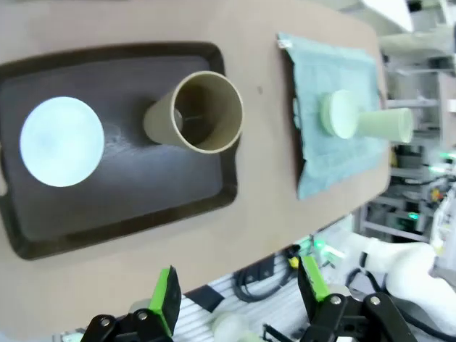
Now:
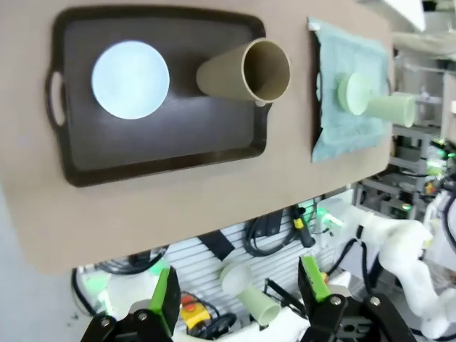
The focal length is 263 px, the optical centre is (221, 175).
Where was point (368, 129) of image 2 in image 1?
[361, 151]
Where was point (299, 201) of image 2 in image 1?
[289, 242]
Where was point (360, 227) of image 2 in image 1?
[364, 254]
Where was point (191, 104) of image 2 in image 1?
[143, 156]
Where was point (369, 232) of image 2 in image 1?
[374, 259]
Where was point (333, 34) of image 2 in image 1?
[308, 50]
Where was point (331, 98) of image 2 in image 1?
[314, 124]
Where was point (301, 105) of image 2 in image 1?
[279, 137]
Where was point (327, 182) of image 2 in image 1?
[320, 216]
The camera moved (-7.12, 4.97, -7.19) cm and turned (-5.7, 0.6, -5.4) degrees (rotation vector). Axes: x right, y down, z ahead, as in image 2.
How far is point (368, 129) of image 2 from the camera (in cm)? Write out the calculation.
Same point in image 1: (361, 151)
Lens distortion: too large to triangulate
Depth ≈ 75.4 cm
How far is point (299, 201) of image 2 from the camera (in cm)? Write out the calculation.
Same point in image 1: (289, 242)
Lens distortion: small
With the camera's turn undone = (289, 242) rotated by (5.7, -0.6, 5.4) degrees = (279, 220)
Disparity in x = 279 − 299 = -20 px
Pixels from centre = 279 − 221 = 58 px
Depth = (focal length × move right − pixels from centre × move ahead) ÷ disparity = (263 × (-7.12) − 58 × (-7.19)) ÷ (-20) = (-1872.56 − (-417.02)) ÷ (-20) = -1455.54 ÷ (-20) = 72.8 cm
